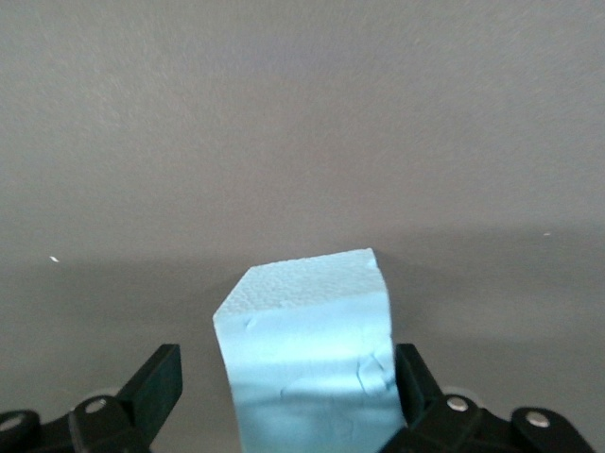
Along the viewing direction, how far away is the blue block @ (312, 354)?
12.0 centimeters
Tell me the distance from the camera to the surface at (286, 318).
11.9 centimeters
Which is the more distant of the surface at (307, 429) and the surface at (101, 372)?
The surface at (101, 372)
